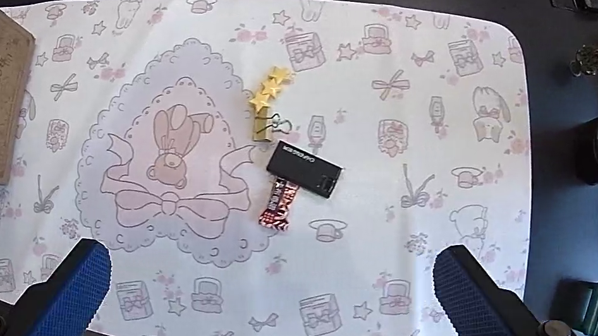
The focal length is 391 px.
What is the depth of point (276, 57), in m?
0.413
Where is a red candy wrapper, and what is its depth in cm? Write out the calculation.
Location: (277, 206)
Edges: (270, 228), (289, 183)
Span in the image = √((289 - 270)² + (228 - 183)²) = 49 px
Real span ≈ 4.7 cm
Depth = focal length × real span / span in the image = 391 × 4.7 / 49 = 37.5 cm
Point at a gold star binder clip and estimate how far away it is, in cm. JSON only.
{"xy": [262, 131], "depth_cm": 38.8}
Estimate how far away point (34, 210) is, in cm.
39.4
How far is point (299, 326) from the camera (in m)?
0.354
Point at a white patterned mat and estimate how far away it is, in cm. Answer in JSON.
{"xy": [428, 240], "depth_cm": 36.4}
